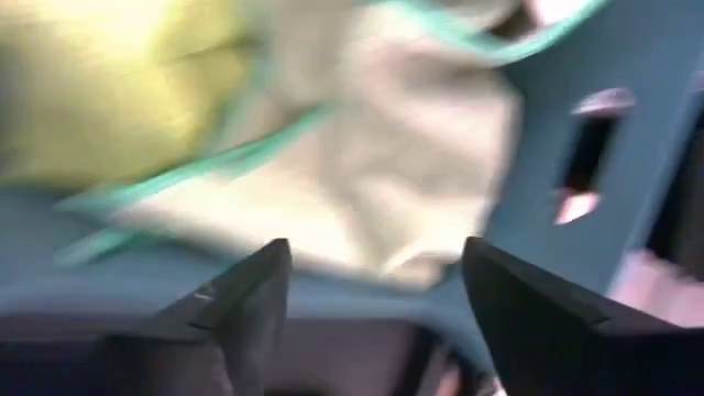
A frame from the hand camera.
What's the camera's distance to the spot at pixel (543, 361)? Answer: 0.070 m
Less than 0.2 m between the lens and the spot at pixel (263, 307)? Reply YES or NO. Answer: YES
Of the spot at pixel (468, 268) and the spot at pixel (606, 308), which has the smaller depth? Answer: the spot at pixel (606, 308)
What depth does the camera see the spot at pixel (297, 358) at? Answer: 0.246 m
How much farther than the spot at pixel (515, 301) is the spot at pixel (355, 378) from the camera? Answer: 0.191 m
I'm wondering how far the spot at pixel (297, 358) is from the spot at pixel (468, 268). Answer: 0.186 m
